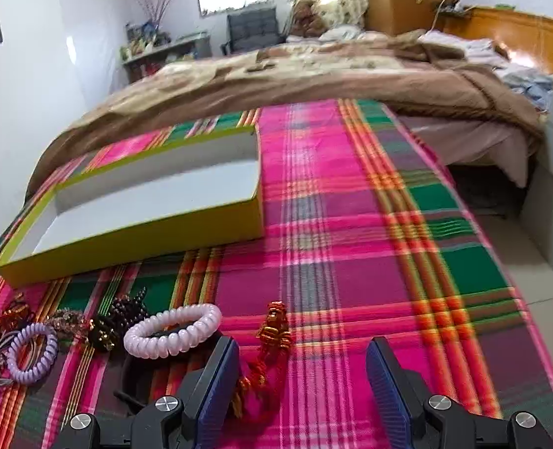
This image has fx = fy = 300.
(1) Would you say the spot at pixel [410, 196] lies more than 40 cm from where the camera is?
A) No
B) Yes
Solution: A
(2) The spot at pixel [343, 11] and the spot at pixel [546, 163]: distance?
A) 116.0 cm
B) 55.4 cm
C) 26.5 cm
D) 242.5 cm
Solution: D
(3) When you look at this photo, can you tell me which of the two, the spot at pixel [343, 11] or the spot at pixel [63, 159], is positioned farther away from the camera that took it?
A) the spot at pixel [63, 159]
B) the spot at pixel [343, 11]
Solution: B
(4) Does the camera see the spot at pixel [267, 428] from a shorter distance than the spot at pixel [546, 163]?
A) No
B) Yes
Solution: B
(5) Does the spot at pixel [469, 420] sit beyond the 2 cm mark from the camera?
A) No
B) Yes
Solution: B
